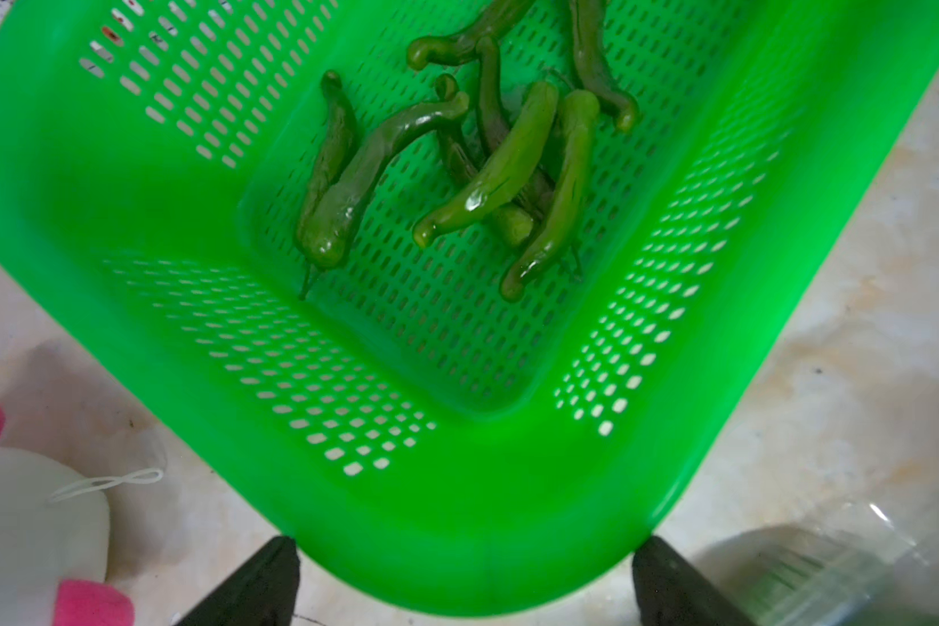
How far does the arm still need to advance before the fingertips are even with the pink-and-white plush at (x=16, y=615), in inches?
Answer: 1.1 in
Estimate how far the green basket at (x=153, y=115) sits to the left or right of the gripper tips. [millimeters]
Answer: left by 139 mm
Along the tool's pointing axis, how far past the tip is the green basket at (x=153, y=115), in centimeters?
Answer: 13.7 cm
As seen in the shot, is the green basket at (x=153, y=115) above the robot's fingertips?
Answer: yes
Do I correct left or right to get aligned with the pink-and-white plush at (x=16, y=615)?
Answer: left
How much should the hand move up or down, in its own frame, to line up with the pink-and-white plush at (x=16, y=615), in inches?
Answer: down by 2.9 in
